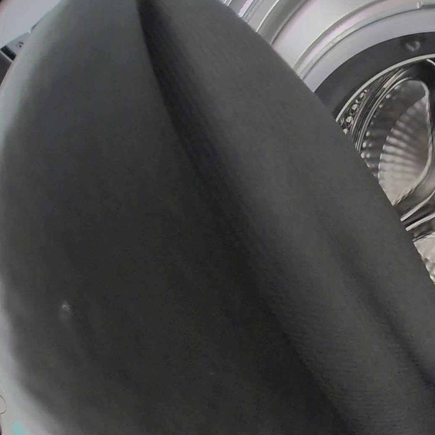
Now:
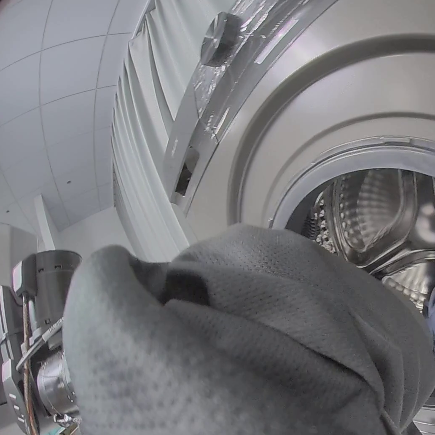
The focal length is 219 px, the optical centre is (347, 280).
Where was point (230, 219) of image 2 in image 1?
hidden
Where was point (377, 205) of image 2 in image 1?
[402, 161]
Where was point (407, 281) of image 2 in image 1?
[431, 252]
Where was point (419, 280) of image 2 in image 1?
out of view
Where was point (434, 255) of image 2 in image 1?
out of view
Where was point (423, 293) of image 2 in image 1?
out of view
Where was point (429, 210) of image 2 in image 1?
out of view
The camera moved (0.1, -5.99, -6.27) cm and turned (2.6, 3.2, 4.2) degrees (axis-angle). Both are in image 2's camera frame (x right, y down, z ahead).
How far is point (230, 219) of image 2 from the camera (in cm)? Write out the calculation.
Match in image 1: hidden, so can't triangulate
Estimated depth ≈ 27.0 cm
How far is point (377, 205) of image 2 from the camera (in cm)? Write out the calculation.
Match in image 1: (402, 161)
Lens distortion: too large to triangulate
Estimated depth ≈ 47.7 cm
